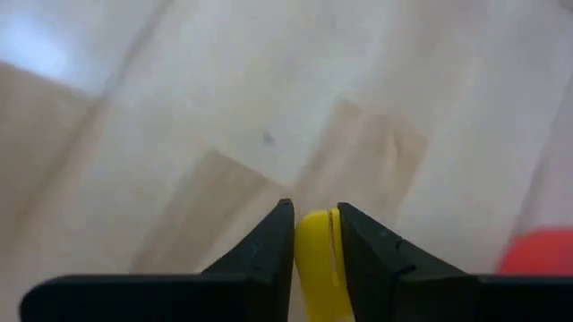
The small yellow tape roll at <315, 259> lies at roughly 0.097 m from the camera.
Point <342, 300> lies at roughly 0.096 m from the camera.
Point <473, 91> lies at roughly 0.156 m from the camera.
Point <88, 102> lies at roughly 0.149 m from the camera.
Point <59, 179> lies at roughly 0.141 m from the camera.
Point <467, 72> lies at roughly 0.159 m from the camera.
